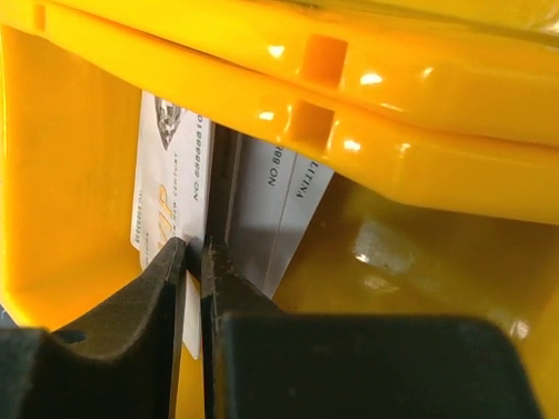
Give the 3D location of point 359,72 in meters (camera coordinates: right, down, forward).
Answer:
(0.010, -0.018, 0.065)

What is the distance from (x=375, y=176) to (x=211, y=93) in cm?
3.4

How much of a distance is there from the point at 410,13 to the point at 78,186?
126 mm

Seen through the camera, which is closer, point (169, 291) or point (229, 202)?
point (169, 291)

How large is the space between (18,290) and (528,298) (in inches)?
6.61

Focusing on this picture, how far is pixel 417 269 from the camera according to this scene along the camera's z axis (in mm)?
152

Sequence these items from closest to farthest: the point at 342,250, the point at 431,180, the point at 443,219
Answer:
the point at 431,180, the point at 443,219, the point at 342,250

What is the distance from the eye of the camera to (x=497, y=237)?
0.135 meters

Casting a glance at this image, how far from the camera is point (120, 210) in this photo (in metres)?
0.196

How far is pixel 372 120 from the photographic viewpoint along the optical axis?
2.65 inches

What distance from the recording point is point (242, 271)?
160 mm

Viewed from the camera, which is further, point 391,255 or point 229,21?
point 391,255

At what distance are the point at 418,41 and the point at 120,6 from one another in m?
0.062

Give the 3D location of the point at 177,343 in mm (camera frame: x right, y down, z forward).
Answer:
(-28, 37, 132)

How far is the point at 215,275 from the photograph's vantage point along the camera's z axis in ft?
0.354

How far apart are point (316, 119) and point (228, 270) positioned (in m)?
0.050

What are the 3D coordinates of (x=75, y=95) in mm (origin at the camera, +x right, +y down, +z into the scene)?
(-70, -39, 157)

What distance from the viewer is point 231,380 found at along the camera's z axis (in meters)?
0.037

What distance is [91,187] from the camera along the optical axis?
18.0cm

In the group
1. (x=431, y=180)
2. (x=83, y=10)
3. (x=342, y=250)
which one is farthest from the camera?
(x=342, y=250)

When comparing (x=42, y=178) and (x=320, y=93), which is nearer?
(x=320, y=93)

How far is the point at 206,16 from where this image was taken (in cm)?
8.0

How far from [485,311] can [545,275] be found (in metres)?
0.020
